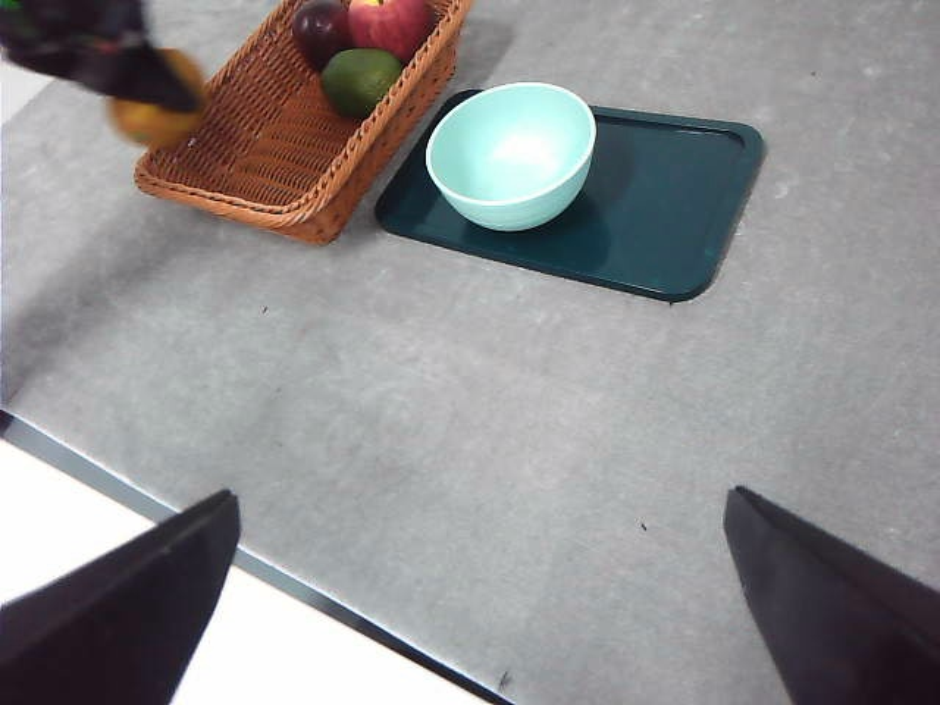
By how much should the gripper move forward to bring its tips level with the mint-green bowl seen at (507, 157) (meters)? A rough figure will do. 0.43 m
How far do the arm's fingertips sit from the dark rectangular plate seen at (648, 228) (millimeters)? 378 mm
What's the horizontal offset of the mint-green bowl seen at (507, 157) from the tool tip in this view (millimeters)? right: 20 mm
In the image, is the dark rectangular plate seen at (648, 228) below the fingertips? no
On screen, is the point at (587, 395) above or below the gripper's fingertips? above
